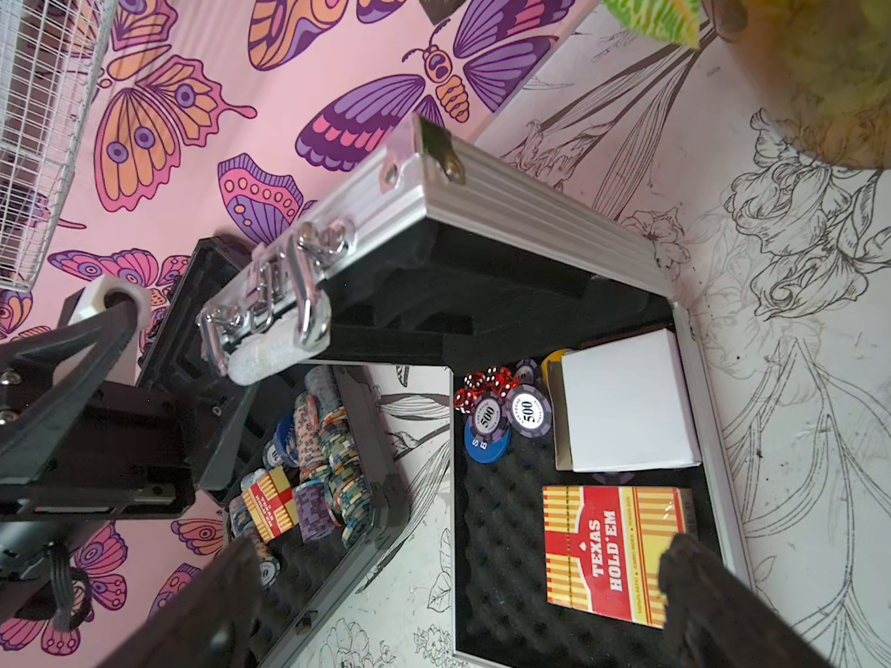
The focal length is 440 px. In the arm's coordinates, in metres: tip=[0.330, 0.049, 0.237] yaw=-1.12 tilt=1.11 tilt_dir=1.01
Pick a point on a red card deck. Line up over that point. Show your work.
Red card deck: pixel (608, 553)
Where the gripper would land: (768, 537)
Offset right in the image ≈ -0.074 m
Offset up in the image ≈ -0.010 m
Image right, in the arm's axes = (cos(yaw), sin(yaw)) = (cos(-1.12), sin(-1.12)) = (0.436, -0.900)
Image up, in the arm's axes = (-sin(yaw), cos(yaw)) = (0.900, 0.436)
Move = offset right * image right + offset up * image up = -0.074 * (0.436, -0.900) + (-0.010) * (0.900, 0.436) = (-0.041, 0.062) m
Goal = tip + move = (0.330, 0.049) + (-0.041, 0.062) = (0.289, 0.111) m
Distance to move = sqrt((-0.041)^2 + 0.062^2) = 0.074 m
Already lined up (within 0.02 m)? 0.074 >= 0.02, so no
